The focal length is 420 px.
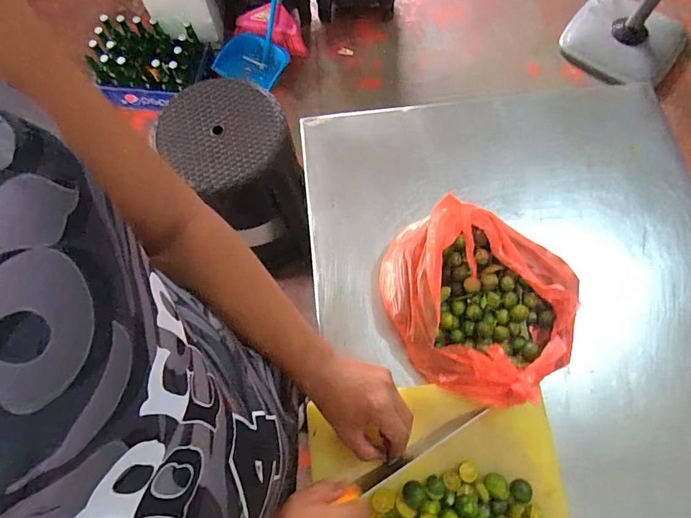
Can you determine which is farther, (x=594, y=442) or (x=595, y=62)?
(x=595, y=62)

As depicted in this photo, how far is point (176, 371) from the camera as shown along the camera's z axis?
21.7 centimetres

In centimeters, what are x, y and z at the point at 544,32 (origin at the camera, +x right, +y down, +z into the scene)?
(81.1, -92.3, 171.7)

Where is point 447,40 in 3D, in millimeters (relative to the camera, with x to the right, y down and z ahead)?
(414, -885, 1711)

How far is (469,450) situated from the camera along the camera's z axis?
540 mm

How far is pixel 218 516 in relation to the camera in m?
0.259

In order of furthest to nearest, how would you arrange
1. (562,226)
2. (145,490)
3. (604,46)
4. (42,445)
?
(604,46) > (562,226) > (145,490) > (42,445)

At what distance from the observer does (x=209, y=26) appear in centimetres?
173.8

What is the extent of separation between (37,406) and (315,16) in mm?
2052

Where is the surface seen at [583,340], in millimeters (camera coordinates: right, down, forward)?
(334, 114, 593)

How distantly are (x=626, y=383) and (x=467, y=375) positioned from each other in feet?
0.780

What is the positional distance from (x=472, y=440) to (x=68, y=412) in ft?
1.659

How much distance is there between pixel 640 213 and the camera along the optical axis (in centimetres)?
63.0

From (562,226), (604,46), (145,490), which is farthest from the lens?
(604,46)

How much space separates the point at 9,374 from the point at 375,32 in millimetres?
1914

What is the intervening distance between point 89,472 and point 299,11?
204.6cm

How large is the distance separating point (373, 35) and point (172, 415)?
1864 mm

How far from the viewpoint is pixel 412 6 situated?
6.091ft

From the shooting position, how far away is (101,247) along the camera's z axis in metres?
0.181

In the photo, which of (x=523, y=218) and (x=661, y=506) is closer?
(x=661, y=506)

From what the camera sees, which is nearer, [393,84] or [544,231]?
[544,231]

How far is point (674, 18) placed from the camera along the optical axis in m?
1.665

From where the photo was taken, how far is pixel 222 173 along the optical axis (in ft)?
3.089
